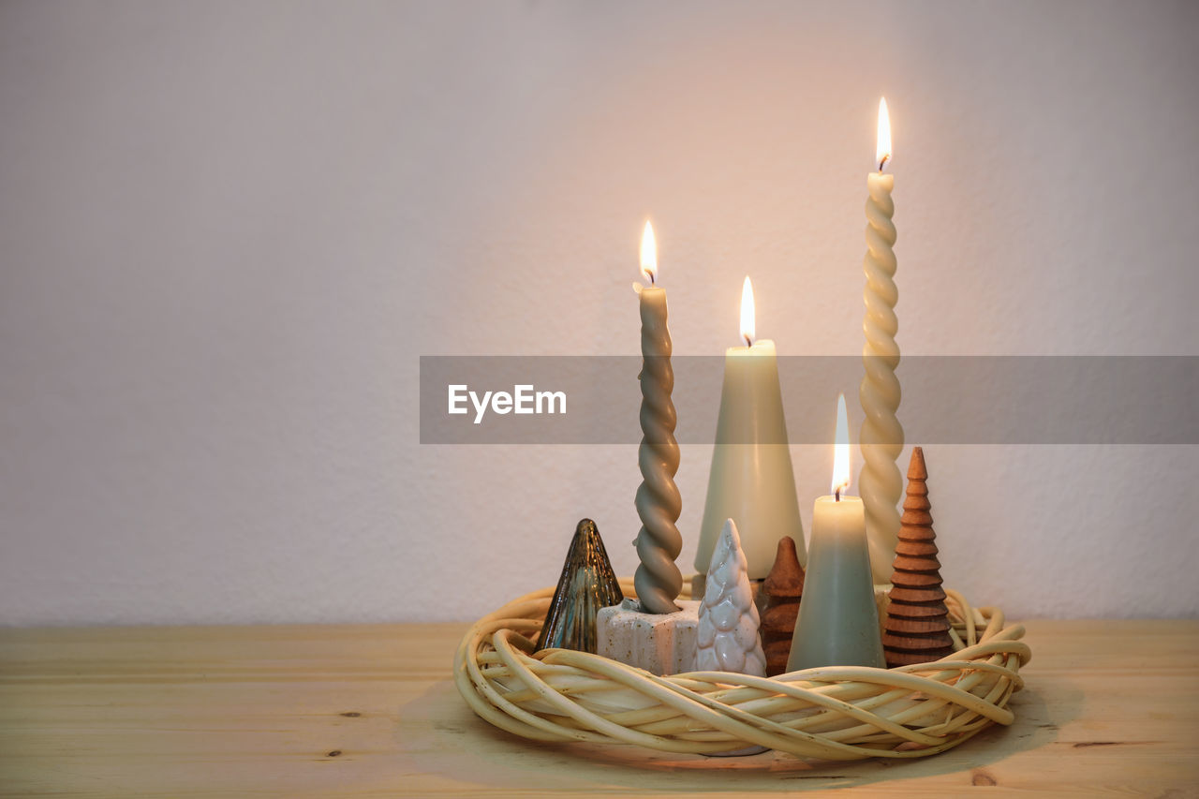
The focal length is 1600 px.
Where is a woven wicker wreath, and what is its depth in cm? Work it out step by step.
Position in the image: (742, 700)
Opposite edges: (454, 680), (1011, 695)
Span in the image = √((1011 - 454)² + (695 - 680)²) = 557 px
True span ≈ 29.4 cm
Depth = focal length · true span / span in the image = 1600 · 29.4 / 557 = 84.5 cm
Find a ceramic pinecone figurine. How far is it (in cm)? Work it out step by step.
Position in the image: (729, 614)
Opposite edges: (727, 521), (732, 671)
Span in the image = √((732 - 727)² + (671 - 521)²) = 150 px
True span ≈ 8.3 cm
Depth = focal length · true span / span in the image = 1600 · 8.3 / 150 = 88.5 cm
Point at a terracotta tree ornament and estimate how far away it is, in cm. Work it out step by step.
Position in the image: (916, 584)
Opposite edges: (916, 447), (916, 662)
Span in the image = 662 - 447 = 215 px
True span ≈ 12.6 cm
Depth = focal length · true span / span in the image = 1600 · 12.6 / 215 = 93.8 cm
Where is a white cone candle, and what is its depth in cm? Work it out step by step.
Position in the image: (750, 457)
Opposite edges: (748, 280), (750, 577)
Span in the image = √((750 - 748)² + (577 - 280)²) = 297 px
True span ≈ 18.1 cm
Depth = focal length · true span / span in the image = 1600 · 18.1 / 297 = 97.5 cm
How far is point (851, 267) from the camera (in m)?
1.202
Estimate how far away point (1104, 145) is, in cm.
119.1
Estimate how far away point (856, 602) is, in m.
0.878
